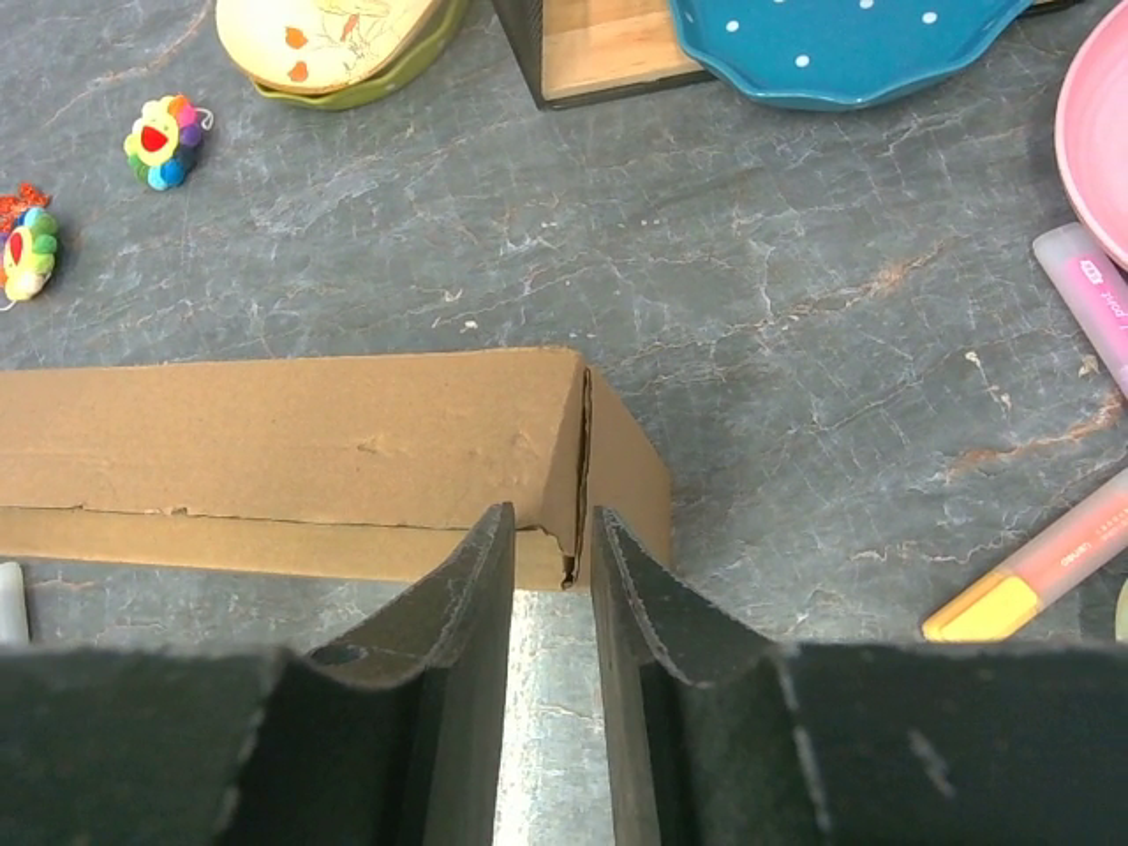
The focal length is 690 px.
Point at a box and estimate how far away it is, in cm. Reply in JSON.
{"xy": [346, 467], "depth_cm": 18.2}
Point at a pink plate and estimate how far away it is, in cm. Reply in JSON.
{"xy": [1090, 133], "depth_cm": 31.9}
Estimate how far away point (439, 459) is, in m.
0.18
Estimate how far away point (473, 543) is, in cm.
11.8
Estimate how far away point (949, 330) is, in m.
0.34
